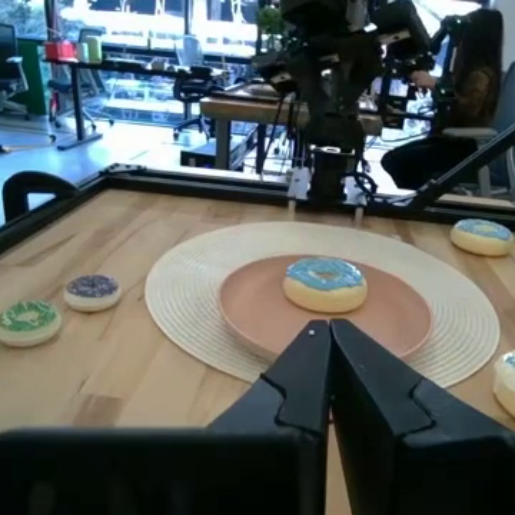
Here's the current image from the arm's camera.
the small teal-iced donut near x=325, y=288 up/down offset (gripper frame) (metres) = down: 0.116
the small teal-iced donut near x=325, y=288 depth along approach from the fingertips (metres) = 0.303
